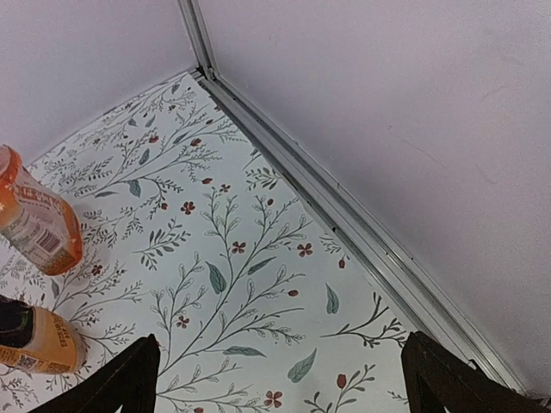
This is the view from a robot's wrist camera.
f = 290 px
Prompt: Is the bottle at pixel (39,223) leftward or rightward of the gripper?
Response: left

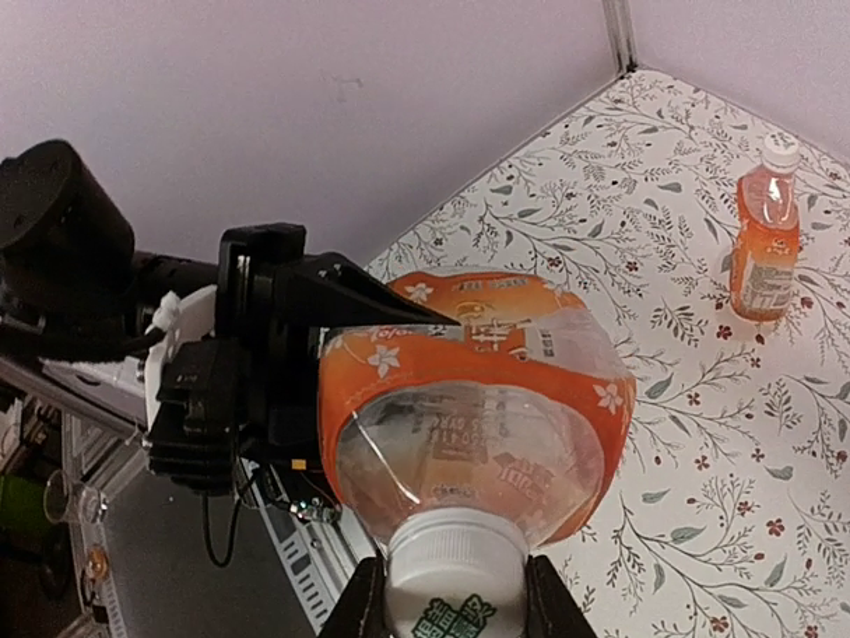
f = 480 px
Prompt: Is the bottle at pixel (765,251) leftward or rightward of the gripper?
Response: right

